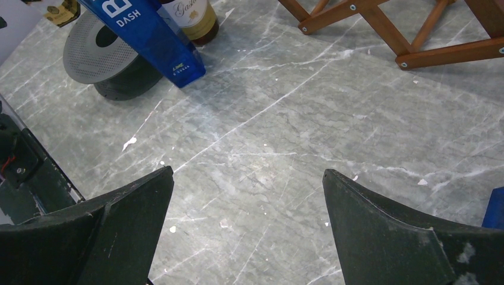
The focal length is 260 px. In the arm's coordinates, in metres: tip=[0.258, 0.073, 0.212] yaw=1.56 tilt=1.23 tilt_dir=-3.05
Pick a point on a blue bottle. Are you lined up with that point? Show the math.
Blue bottle: at (132, 18)
Where the gripper would land if lowered straight down: (298, 206)
Gap right in the image ≈ -0.169 m
Gap up in the image ≈ 0.215 m
Image right, in the arm's axes = (cos(yaw), sin(yaw)) = (cos(1.56), sin(1.56)) = (0.011, 1.000)
Image up, in the arm's axes = (-sin(yaw), cos(yaw)) = (-1.000, 0.011)
Move = gap right · image right + gap up · image up = -0.169 · (0.011, 1.000) + 0.215 · (-1.000, 0.011) = (-0.217, -0.167) m
New position = tip + move = (0.258, 0.073) + (-0.217, -0.167) = (0.041, -0.094) m
Distance to move = √((-0.217)² + (-0.167)²) = 0.274 m
Lined up (within 0.02 m)? 0.274 ≥ 0.02, so no
